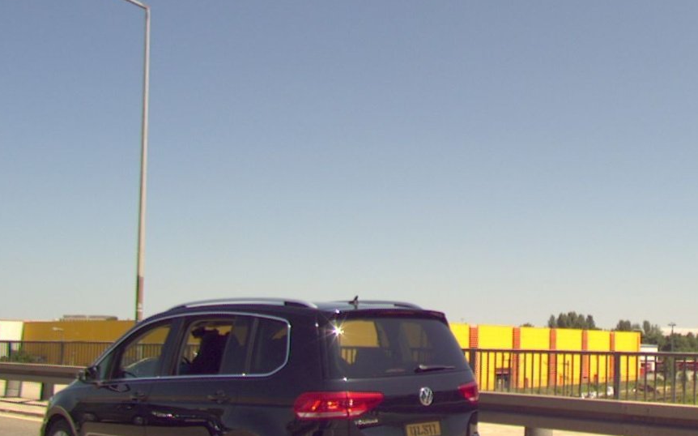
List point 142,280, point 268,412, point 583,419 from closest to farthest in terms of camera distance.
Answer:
point 268,412
point 583,419
point 142,280

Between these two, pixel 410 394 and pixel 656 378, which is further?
pixel 656 378

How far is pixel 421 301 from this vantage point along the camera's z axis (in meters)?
6.26

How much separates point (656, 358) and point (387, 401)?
608 cm

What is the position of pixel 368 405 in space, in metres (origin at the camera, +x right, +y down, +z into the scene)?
(0.11, 1.02, 4.54)

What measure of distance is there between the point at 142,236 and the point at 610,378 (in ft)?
40.6

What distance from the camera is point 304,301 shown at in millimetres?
5531

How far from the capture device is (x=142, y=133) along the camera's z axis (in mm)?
19791

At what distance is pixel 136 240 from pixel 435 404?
51.6 ft

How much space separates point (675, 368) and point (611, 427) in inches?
122

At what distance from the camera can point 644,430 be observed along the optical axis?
6.37 metres

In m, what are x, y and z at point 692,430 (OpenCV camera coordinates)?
(2.80, 1.67, 6.13)

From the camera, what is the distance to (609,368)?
393 inches

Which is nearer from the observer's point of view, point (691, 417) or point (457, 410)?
point (457, 410)

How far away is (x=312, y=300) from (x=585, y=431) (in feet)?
9.75

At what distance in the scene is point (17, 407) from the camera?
15.2m

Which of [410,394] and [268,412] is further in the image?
[268,412]

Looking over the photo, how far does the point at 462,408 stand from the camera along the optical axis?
15.3 ft

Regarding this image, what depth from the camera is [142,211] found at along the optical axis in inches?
768

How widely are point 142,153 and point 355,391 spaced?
15.7 m

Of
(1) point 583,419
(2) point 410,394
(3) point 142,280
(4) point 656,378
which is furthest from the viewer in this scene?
(3) point 142,280

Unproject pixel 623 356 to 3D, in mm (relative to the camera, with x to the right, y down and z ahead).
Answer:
(3505, 1698, 9863)

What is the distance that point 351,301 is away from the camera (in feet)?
17.1
